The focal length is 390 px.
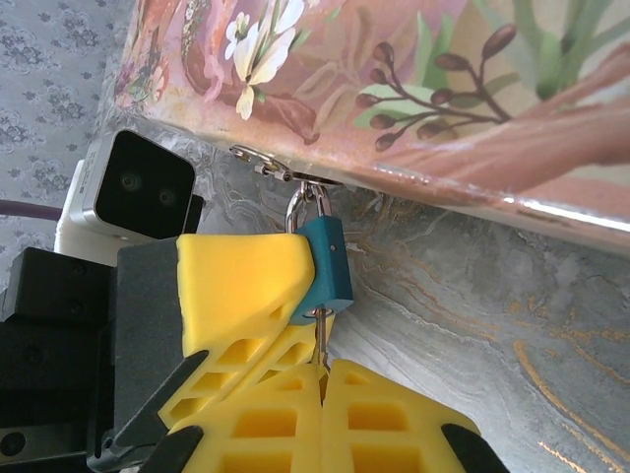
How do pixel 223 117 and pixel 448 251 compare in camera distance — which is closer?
pixel 223 117

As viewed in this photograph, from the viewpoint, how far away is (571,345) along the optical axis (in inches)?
4.41

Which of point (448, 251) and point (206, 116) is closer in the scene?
point (206, 116)

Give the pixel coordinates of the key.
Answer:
(318, 340)

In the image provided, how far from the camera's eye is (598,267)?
0.11 m

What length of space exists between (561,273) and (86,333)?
15.5cm

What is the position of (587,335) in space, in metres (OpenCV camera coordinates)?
(0.078, 0.028, 0.110)

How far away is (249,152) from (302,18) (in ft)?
0.11

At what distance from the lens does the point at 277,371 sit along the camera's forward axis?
12.4 cm

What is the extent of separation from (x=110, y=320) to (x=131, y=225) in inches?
1.77

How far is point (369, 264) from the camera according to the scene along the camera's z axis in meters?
0.17

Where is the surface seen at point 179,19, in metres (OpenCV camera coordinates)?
(-0.049, -0.078, 0.136)

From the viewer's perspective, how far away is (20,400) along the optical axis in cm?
11.1

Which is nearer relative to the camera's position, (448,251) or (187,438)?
(187,438)

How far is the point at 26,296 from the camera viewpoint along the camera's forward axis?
0.12m

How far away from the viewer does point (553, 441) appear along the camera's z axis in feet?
0.37

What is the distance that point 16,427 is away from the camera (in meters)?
0.11

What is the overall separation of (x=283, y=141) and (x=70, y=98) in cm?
66.5
